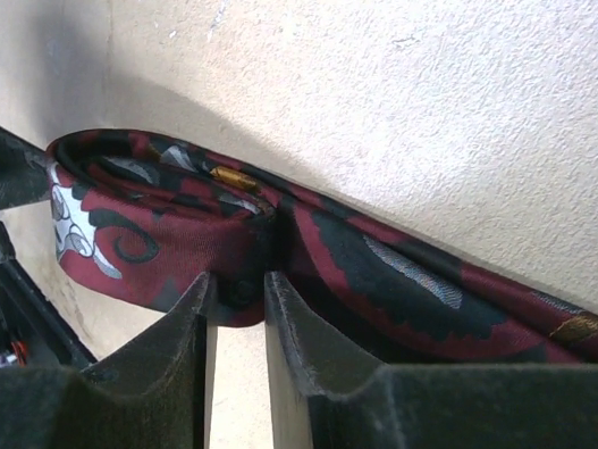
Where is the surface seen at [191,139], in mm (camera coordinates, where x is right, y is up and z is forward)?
(-40, 31, 178)

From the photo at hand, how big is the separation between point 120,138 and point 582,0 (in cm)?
14.2

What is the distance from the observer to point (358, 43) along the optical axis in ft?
0.411

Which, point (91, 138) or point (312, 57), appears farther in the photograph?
point (91, 138)

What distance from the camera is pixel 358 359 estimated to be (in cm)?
8.3

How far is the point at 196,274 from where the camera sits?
0.144 metres

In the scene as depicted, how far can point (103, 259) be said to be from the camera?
15.1 cm

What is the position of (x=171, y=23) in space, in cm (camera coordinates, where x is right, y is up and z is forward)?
(-4.4, 7.0, 16.8)

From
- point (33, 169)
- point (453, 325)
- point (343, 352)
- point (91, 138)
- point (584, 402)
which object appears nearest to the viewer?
point (584, 402)

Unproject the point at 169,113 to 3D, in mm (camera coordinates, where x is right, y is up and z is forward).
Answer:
(-49, 42, 182)

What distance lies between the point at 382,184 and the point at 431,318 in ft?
0.118

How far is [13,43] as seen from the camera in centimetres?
25.7

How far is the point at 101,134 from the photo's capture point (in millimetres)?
174

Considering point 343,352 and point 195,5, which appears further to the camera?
point 195,5

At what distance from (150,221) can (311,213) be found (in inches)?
1.84

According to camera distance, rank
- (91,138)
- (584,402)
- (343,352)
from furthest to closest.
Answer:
(91,138) > (343,352) > (584,402)

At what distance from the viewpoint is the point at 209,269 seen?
0.142 meters

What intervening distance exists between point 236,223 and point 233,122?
1.64 inches

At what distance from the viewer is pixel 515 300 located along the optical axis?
0.112 metres

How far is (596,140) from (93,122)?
197 mm

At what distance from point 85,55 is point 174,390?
191 mm

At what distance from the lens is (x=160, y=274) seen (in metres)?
0.147

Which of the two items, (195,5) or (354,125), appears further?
(195,5)
